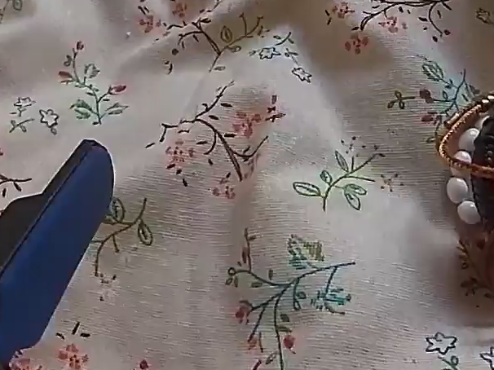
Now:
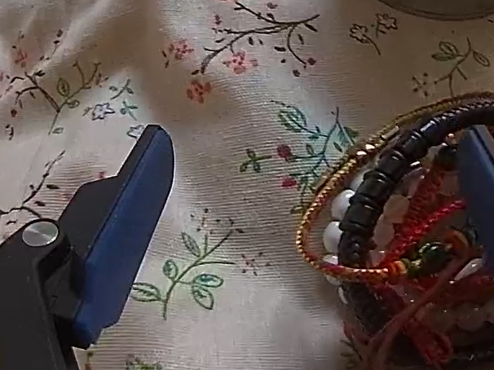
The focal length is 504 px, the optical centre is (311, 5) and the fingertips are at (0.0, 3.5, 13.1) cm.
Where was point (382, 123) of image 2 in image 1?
out of view
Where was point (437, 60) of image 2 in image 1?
out of view
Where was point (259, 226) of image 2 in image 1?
[399, 151]
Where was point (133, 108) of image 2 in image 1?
[294, 54]
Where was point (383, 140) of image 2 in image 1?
out of view
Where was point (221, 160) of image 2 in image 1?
[371, 99]
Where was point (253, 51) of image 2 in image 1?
[402, 17]
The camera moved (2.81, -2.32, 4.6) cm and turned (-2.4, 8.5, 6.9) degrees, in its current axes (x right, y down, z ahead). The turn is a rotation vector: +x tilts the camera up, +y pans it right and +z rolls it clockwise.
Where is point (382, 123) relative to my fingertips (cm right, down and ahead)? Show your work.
Same point in image 1: out of view, so can't triangulate
Depth by eye ≈ 17.5 cm
Right of the camera = (x − centre x) × depth / focal length = (382 − 311) × 17.5 / 504 = 2.5 cm
Down from the camera = (y − centre y) × depth / focal length = (123 − 5) × 17.5 / 504 = 4.1 cm
Offset = (right, down, depth) − fingertips = (2.5, 4.1, 17.5) − (0.0, 3.5, 13.1) = (2.5, 0.6, 4.4) cm
Between the fingers? no
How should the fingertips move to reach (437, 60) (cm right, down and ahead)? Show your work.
Same point in image 1: out of view, so can't triangulate
Depth by eye ≈ 19.0 cm
Right of the camera ≈ 4.9 cm
Down from the camera ≈ 2.1 cm
Offset = (right, down, depth) − fingertips = (4.9, 2.1, 19.0) − (0.0, 3.5, 13.1) = (4.9, -1.4, 5.9) cm
Between the fingers? no
